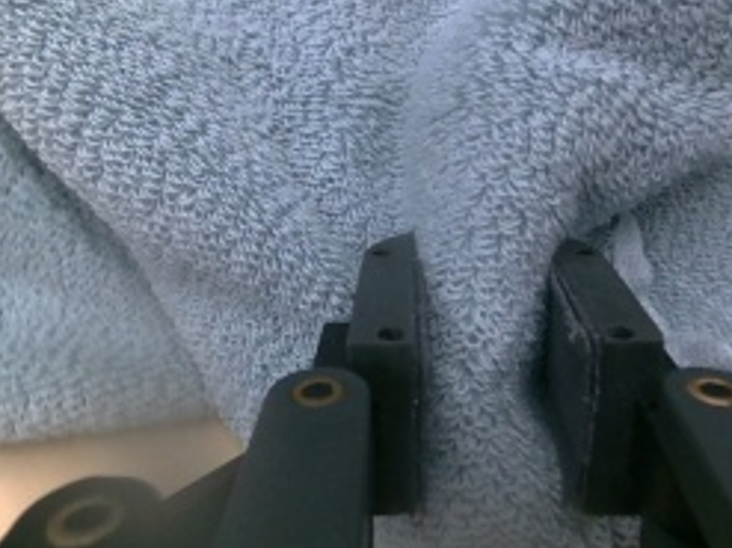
Seen from the camera, the towel located at [238, 75] lies at a depth of 4.3 inches.
The distance between the lens and the spot at [437, 66] is 4.2 inches.
The distance between the lens and the spot at [128, 158] is 3.9 inches.
In camera coordinates, the spot at [244, 377] has a depth of 4.1 inches.
The towel located at [238, 75] and the spot at [520, 182] are 2.1 inches apart.
In this image, the depth of the spot at [182, 519] is roughly 2.5 inches.
